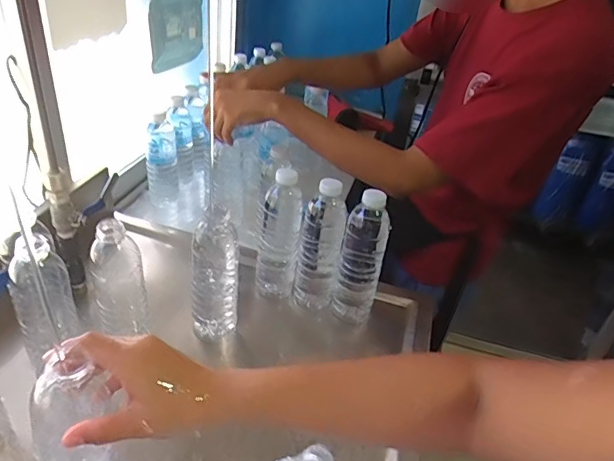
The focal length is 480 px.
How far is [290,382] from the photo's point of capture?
391 millimetres

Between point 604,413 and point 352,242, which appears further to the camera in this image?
point 352,242

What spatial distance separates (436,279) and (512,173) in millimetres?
270

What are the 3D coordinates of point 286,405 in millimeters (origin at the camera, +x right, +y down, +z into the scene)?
(-17, 143, 392)

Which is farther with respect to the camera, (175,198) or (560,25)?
(175,198)

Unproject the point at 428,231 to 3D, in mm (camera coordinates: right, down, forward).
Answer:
(238, 2, 965)

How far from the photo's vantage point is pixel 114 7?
849 millimetres

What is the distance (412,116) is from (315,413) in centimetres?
140.9

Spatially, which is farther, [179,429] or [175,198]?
[175,198]

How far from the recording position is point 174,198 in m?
1.027

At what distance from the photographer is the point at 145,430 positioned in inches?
13.80

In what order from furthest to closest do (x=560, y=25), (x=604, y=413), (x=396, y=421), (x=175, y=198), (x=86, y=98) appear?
(x=175, y=198), (x=86, y=98), (x=560, y=25), (x=396, y=421), (x=604, y=413)

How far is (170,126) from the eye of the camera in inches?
36.87

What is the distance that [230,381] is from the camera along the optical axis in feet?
1.284

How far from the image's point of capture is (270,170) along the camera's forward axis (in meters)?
0.853

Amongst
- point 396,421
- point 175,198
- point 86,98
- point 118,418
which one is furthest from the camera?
point 175,198

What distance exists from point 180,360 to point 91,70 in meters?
0.676

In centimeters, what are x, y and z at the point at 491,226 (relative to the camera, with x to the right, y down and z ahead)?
(36.1, -0.8, 96.7)

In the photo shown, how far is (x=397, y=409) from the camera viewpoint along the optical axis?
0.388 m

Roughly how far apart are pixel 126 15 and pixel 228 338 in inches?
25.20

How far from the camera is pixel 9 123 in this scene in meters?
0.715

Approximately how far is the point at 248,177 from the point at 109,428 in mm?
835

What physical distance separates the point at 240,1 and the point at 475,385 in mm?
1283
